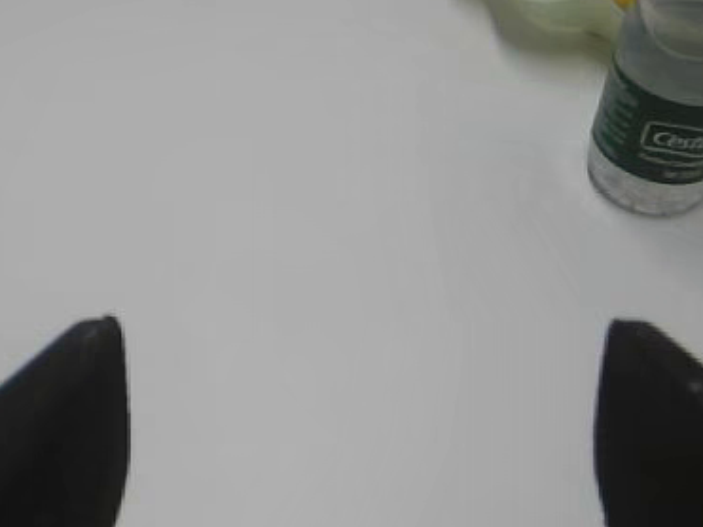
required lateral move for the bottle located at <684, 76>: Right.
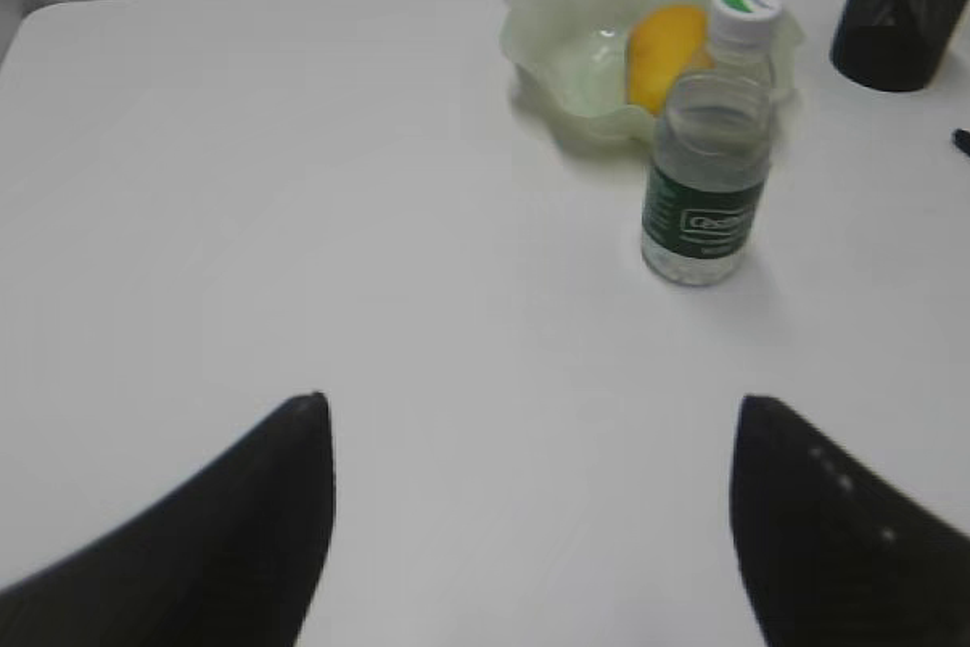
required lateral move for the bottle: Right.
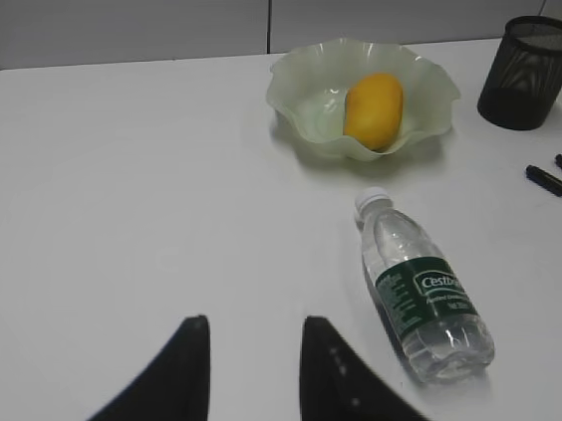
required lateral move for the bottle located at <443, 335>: Right.
